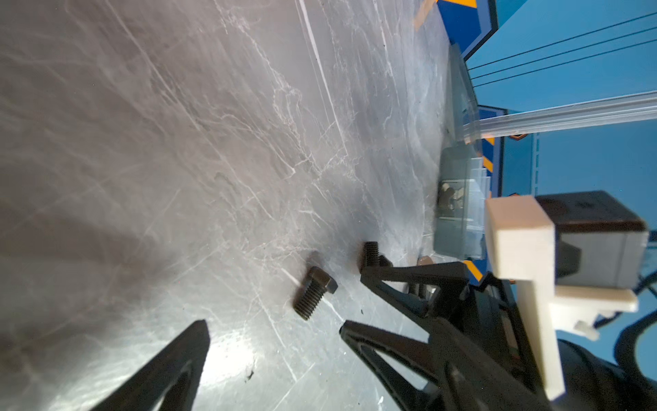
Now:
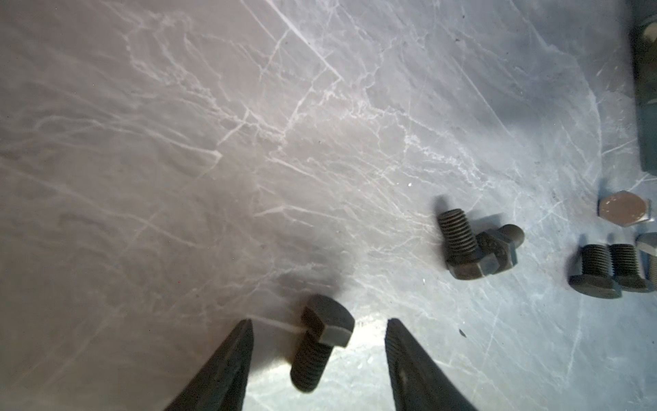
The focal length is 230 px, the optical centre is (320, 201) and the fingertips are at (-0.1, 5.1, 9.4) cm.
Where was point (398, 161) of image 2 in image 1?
[358, 207]
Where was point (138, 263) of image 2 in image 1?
[244, 217]
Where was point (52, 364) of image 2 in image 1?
[182, 267]
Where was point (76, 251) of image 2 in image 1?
[217, 198]
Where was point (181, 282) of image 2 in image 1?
[260, 237]
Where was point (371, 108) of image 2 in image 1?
[354, 175]
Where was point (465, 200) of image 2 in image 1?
[376, 238]
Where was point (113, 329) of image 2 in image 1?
[220, 254]
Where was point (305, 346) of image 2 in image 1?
[311, 291]
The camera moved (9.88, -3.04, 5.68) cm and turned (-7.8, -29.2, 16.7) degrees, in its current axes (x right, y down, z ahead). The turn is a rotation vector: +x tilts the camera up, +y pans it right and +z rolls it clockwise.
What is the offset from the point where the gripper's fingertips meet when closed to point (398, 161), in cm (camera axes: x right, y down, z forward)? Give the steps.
Match in image 1: (358, 207)
Lens distortion: small
With the camera's turn undone = (358, 207) rotated by (7.8, 29.2, -16.7) degrees = (498, 138)
Disparity in x = 498 - 398 = 100 px
Pixels from centre = 498 - 320 = 178 px
Depth = (focal length * move right - pixels from centre * move ahead) / disparity = (230 * 9.88 - 178 * 5.68) / 100 = (2272.4 - 1011.04) / 100 = 1261.36 / 100 = 12.6 cm
Right of the camera ~ 4.3 cm
Down from the camera ~ -2.0 cm
Offset = (right, down, depth) - fingertips = (4.3, -2.0, 12.6) - (-0.1, 5.1, 9.4) = (4.4, -7.1, 3.2) cm
Between the fingers? no
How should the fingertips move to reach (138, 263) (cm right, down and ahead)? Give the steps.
Match in image 1: (244, 217)
Lens distortion: small
With the camera's turn undone = (244, 217) rotated by (7.8, 29.2, -16.7) degrees = (366, 189)
Disparity in x = 366 - 138 = 228 px
Pixels from centre = 366 - 320 = 46 px
Depth = (focal length * move right - pixels from centre * move ahead) / disparity = (230 * 9.88 - 46 * 5.68) / 228 = (2272.4 - 261.28) / 228 = 2011.12 / 228 = 8.8 cm
Right of the camera ~ -7.0 cm
Down from the camera ~ 2.2 cm
Offset = (right, down, depth) - fingertips = (-7.0, 2.2, 8.8) - (-0.1, 5.1, 9.4) = (-6.9, -2.9, -0.6) cm
Between the fingers? no
